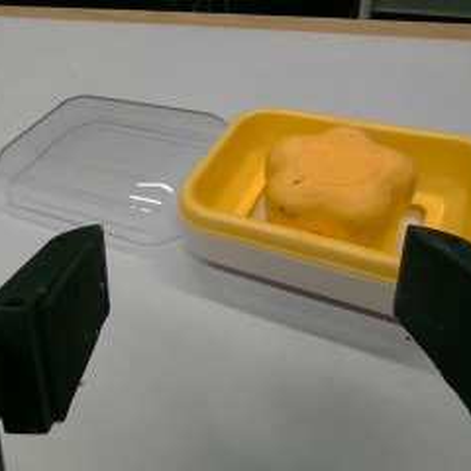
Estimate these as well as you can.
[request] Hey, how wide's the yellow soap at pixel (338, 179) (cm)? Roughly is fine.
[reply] about 6 cm
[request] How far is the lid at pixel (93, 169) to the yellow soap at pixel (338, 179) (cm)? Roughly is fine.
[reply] about 16 cm
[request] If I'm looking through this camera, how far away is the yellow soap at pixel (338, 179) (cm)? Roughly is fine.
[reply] about 17 cm
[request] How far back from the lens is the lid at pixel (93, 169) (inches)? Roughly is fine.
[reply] about 11 in
